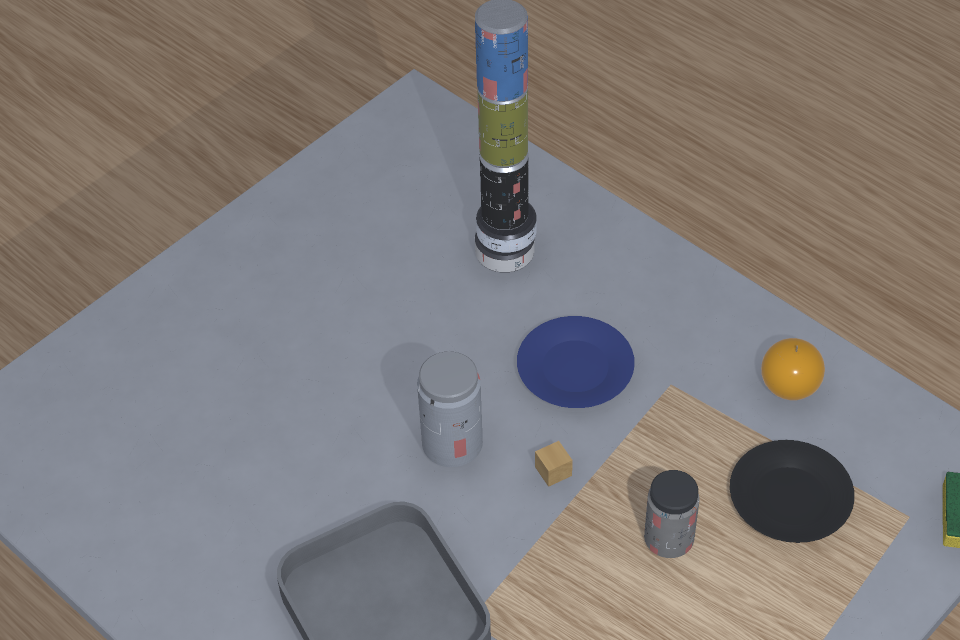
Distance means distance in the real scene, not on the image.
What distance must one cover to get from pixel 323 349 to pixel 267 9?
1.653 m

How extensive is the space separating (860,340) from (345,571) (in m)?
1.397

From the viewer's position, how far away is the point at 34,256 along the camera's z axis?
134.24 inches

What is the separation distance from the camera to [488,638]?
208.3 centimetres

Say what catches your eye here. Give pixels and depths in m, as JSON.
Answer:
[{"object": "plate", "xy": [792, 491], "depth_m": 2.229}, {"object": "can", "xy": [503, 130], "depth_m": 2.290}]

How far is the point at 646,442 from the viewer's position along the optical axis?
2.288 metres

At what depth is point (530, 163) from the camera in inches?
103.13

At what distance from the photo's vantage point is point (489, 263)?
2.471m

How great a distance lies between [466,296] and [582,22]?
4.951 feet

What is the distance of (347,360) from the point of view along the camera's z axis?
2387 millimetres

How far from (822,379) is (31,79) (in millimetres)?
2097

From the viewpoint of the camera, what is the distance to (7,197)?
3513 mm

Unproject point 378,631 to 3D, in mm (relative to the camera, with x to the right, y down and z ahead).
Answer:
(-123, 376, 2114)

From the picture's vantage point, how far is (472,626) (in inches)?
83.30

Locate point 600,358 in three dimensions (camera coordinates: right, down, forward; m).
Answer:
(0.163, 0.052, 2.374)
